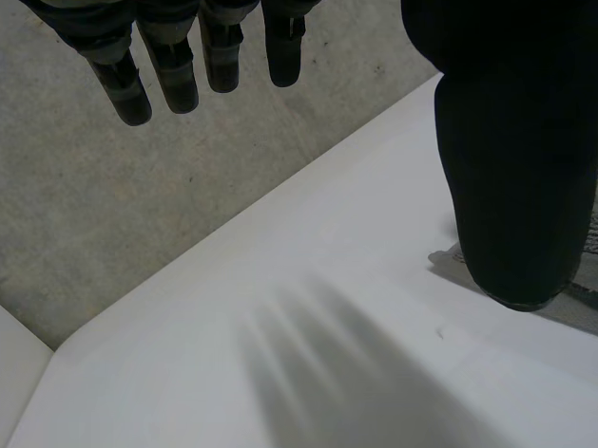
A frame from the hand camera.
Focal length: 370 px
Input: what is distance of pixel [139, 220] to the camera
Output: 63.9 centimetres.
Input: Compare the depth of pixel [253, 256] and pixel [76, 201]; which is closer to the camera?
Output: Pixel [253, 256].
Input: Given pixel [117, 131] and pixel [388, 108], return the one closer to the camera.
Output: Pixel [117, 131].
Input: Estimate the true distance between pixel [253, 256] and pixel [96, 95].
Output: 37.2 centimetres.
